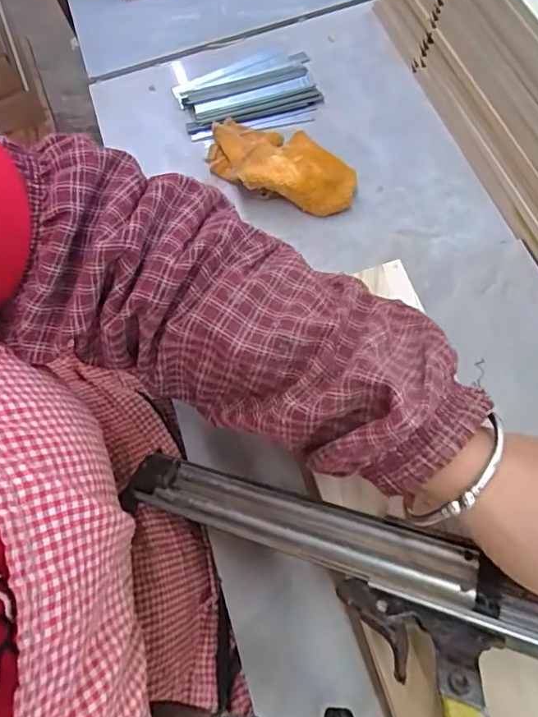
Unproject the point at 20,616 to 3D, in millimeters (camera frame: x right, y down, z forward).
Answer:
(-71, 72, 160)

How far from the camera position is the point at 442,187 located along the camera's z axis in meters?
0.43

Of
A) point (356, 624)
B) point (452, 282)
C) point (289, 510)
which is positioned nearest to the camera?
point (289, 510)

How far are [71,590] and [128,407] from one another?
0.20 m

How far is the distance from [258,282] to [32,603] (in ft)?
0.44

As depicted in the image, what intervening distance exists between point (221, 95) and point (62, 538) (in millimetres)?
417

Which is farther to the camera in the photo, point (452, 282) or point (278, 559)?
point (452, 282)

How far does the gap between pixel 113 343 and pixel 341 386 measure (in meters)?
0.10

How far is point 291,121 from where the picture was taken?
1.510ft

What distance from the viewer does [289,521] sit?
28.7 centimetres

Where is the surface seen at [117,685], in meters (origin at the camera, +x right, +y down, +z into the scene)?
(-0.054, 0.116, 0.207)

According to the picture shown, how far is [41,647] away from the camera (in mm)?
167

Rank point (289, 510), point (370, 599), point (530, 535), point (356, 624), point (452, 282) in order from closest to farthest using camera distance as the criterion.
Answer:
1. point (530, 535)
2. point (370, 599)
3. point (289, 510)
4. point (356, 624)
5. point (452, 282)

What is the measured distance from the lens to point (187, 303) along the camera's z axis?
0.22 m

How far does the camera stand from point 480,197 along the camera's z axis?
428 millimetres

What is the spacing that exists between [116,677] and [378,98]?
470 mm

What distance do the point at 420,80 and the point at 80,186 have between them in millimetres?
395

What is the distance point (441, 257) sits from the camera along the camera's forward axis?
0.41 m

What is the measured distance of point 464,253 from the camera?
0.41m

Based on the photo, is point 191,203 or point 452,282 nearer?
point 191,203

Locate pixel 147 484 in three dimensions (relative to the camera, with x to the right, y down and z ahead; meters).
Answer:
(-0.070, 0.071, 0.315)

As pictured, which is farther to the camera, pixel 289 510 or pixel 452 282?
pixel 452 282

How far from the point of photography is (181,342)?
223mm
